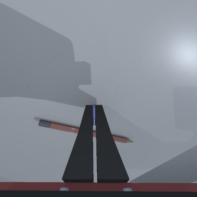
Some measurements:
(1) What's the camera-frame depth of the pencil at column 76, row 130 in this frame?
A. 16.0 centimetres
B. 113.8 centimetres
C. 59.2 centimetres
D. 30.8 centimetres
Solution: A.
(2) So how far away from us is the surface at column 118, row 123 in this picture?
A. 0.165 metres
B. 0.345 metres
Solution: A.
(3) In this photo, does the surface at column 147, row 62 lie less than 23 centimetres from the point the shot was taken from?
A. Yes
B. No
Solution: A.
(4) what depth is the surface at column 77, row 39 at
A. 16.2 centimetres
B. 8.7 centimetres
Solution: B.
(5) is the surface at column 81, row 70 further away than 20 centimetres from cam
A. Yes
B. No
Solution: B.
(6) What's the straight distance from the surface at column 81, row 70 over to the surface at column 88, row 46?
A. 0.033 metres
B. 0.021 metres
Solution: B.
